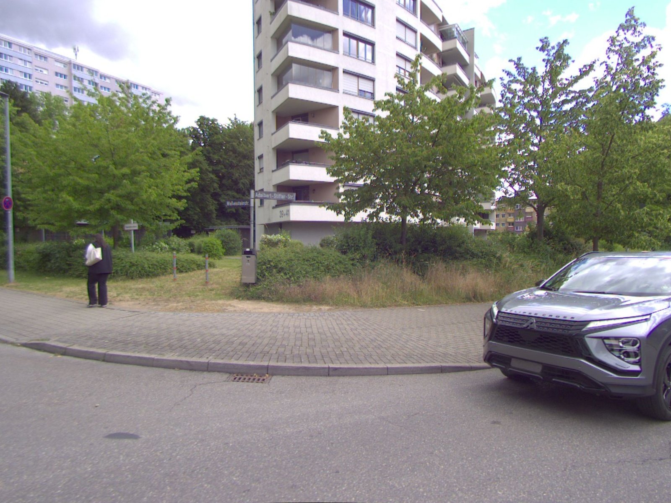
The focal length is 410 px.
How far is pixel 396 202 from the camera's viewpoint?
12612 mm

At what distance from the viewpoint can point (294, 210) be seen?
2919 centimetres

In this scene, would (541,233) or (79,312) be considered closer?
(79,312)

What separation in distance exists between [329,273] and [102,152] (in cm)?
974

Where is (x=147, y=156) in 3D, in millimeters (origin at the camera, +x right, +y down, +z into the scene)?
(-7588, -3679, 16413)

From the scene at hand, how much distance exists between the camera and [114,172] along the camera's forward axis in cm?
1409

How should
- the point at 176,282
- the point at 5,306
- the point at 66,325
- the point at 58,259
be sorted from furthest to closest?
the point at 58,259, the point at 176,282, the point at 5,306, the point at 66,325

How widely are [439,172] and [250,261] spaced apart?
249 inches

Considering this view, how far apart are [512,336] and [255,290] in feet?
22.0

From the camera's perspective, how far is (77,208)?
552 inches

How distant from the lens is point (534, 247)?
55.1 ft

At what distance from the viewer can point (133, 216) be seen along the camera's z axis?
48.6 ft

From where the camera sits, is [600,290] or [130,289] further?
[130,289]

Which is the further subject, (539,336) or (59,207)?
(59,207)

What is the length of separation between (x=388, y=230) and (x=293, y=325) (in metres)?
7.08

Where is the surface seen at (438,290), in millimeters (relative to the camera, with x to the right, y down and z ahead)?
(2923, 1068, 11918)

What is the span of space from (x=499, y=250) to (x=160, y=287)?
11.4 metres

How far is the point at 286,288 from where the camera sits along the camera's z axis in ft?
33.5

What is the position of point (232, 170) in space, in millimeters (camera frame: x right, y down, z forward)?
(-15311, -11491, 60509)

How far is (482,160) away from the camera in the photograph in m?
12.0

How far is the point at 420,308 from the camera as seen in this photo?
9.90 m

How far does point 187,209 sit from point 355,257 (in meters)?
43.4

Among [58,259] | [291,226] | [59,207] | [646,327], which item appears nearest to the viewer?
[646,327]
